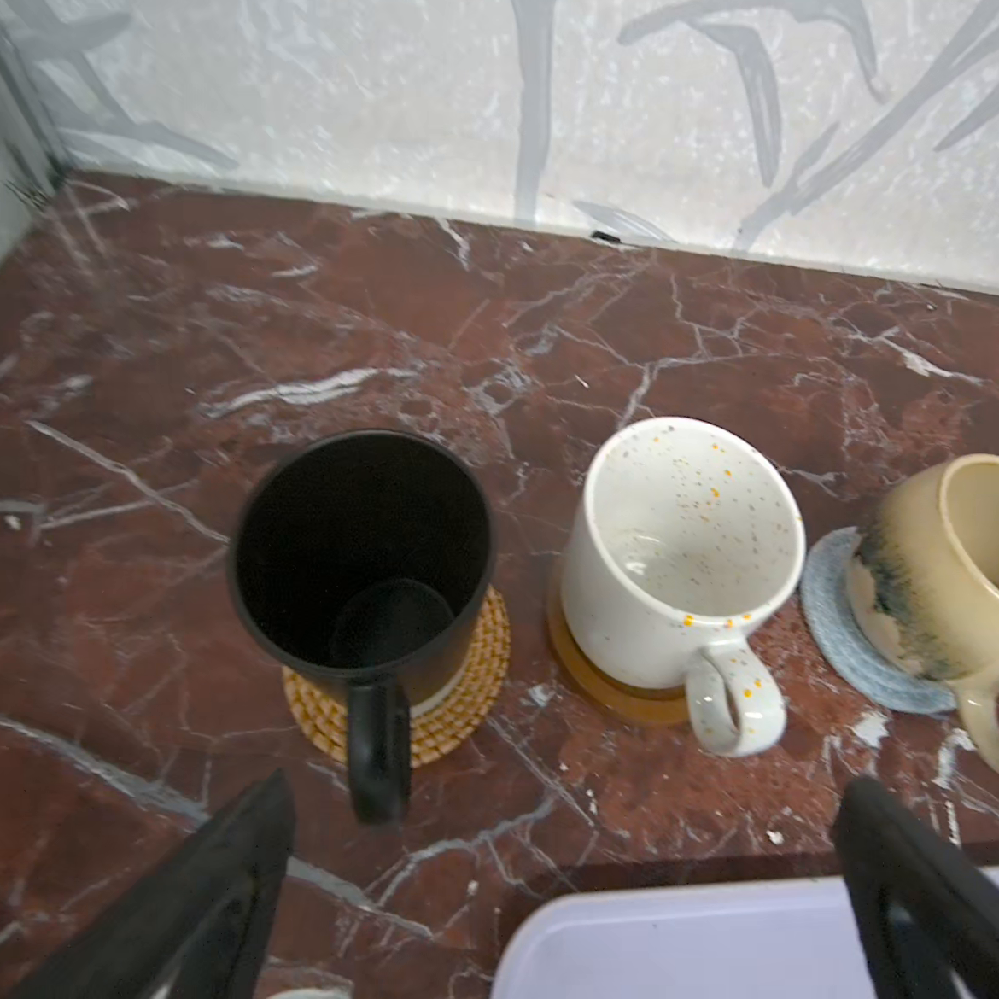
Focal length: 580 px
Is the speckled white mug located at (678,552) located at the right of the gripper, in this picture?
yes
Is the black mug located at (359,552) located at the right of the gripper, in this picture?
no
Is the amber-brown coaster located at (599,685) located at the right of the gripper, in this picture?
yes
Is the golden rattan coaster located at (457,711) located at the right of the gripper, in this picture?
no
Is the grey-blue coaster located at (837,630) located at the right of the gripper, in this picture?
yes
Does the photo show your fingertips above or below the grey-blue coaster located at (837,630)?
below
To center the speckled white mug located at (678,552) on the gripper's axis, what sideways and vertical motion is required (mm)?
66 mm right; 85 mm down
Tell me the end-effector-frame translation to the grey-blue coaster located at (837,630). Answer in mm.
156 mm right; 125 mm down; 191 mm forward
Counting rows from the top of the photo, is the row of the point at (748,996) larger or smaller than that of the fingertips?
larger
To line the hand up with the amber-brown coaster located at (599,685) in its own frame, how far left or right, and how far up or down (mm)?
20 mm right; 120 mm down
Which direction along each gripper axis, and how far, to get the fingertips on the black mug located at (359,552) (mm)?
92 mm left; 59 mm down; 165 mm forward
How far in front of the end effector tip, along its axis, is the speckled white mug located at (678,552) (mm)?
roughly 204 mm
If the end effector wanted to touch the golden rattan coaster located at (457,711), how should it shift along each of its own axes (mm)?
47 mm left; 123 mm down; 136 mm forward
